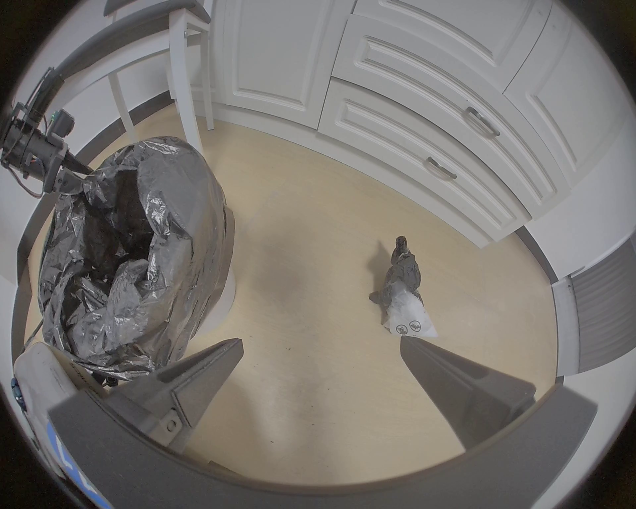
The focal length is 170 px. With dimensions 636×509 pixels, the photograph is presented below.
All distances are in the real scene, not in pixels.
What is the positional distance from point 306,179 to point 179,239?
1.504 ft

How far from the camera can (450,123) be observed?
0.984 feet

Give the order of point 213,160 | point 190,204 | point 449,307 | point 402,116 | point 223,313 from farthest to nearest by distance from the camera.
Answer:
1. point 213,160
2. point 449,307
3. point 402,116
4. point 223,313
5. point 190,204

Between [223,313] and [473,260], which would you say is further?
[473,260]

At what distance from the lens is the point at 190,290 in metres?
0.109

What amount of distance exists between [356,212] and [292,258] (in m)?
0.235

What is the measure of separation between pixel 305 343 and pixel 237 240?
26.5 cm

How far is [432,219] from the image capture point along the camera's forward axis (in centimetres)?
55.6

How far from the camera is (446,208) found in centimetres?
52.2

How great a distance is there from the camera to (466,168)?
374mm

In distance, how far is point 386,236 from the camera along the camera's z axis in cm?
46.4

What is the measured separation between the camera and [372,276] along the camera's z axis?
0.399m

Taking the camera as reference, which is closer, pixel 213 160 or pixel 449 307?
pixel 449 307

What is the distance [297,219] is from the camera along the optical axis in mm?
423

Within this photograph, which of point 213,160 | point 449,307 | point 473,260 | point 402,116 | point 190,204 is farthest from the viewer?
point 473,260

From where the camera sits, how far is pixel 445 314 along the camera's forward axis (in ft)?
1.299

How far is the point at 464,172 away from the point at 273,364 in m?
0.691

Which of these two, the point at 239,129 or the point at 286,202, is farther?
the point at 239,129

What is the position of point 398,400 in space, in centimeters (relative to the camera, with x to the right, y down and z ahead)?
(17.4, 31.4, 28.2)

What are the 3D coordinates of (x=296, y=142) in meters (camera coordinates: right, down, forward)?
(-0.080, -0.415, 0.565)

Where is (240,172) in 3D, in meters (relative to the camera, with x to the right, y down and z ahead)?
(-0.230, -0.243, 0.453)

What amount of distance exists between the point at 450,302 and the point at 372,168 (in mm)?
493

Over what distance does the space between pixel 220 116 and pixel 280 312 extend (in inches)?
31.99
